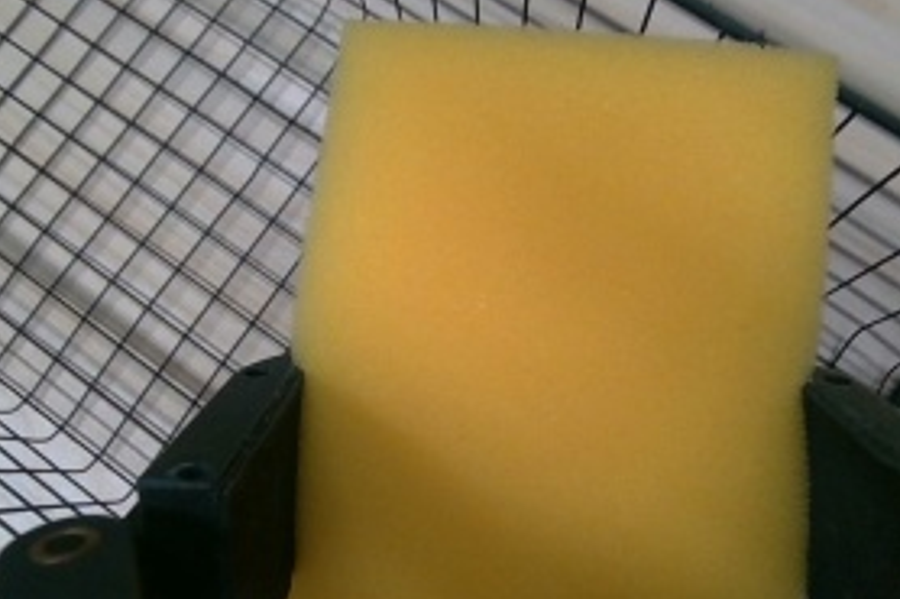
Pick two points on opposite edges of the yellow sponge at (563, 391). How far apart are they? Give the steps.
Physical span ~ 5.7 cm
Endpoints: (309, 377), (797, 405)
Span in pixels = sqrt((797 - 309)**2 + (405 - 377)**2) = 489 px
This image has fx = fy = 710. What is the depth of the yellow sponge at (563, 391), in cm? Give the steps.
Distance = focal length * physical span / span in pixels = 710 * 5.7 / 489 = 8.3 cm
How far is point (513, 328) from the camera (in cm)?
8.1
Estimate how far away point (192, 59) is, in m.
0.201
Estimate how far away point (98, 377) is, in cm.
18.7
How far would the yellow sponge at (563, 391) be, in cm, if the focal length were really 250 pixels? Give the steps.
Distance = focal length * physical span / span in pixels = 250 * 5.7 / 489 = 2.9 cm
